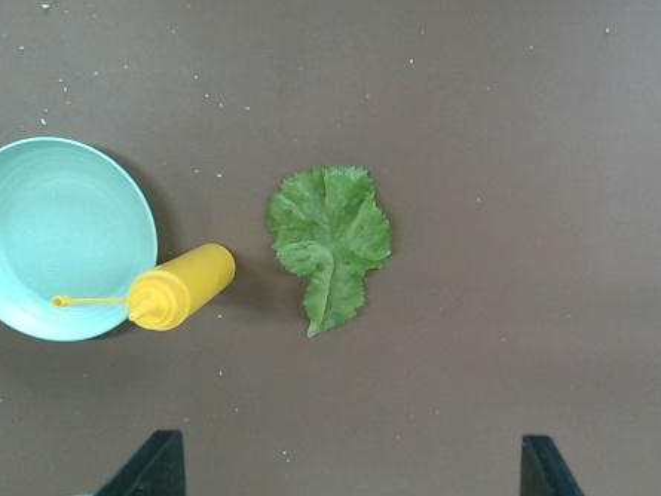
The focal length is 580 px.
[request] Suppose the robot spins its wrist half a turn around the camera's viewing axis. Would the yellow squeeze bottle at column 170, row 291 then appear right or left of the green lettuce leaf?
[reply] Right.
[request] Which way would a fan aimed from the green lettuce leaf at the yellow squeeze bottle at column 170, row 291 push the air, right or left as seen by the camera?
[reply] Left.
